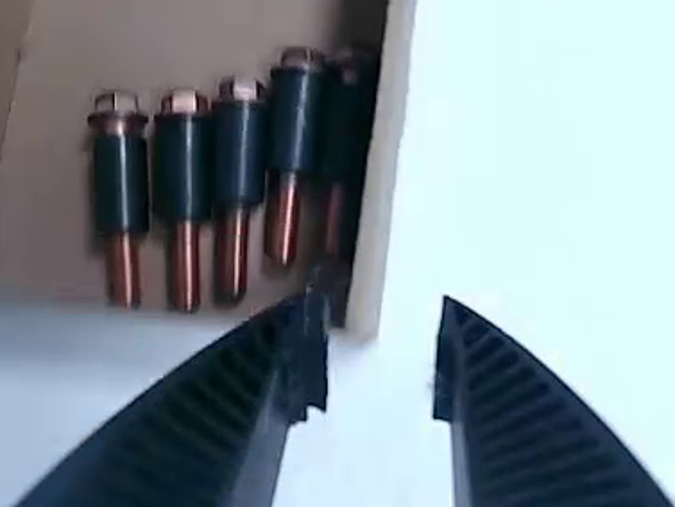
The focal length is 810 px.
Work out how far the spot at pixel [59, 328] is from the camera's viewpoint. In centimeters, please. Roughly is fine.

28 cm.

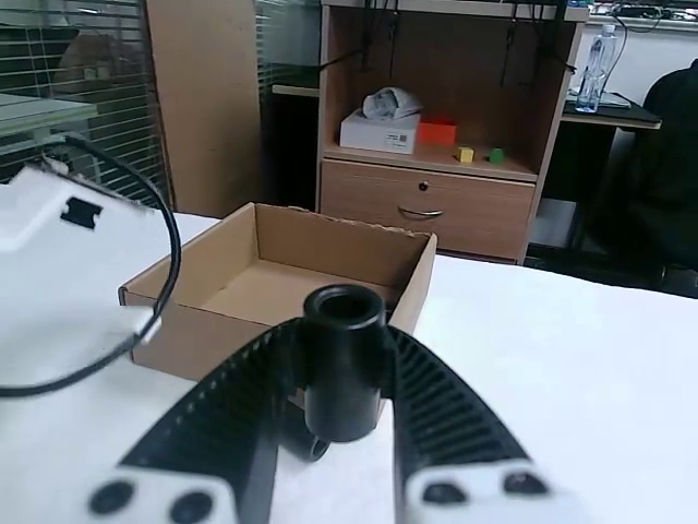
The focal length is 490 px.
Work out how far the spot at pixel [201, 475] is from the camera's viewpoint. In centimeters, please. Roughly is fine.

8 cm.

